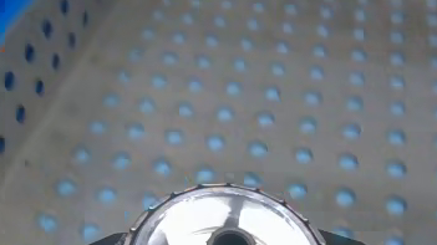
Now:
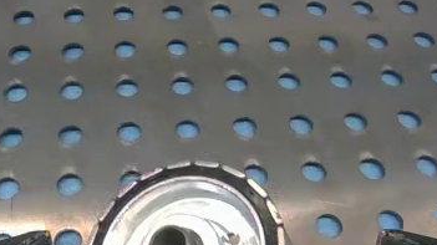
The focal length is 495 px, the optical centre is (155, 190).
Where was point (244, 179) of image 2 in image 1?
moved
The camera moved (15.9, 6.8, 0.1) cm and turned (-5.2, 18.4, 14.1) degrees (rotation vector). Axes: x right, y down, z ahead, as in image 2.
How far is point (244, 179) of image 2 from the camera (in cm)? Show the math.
In image 1: it moved, so can't triangulate
Depth by eye ≈ 9.6 cm
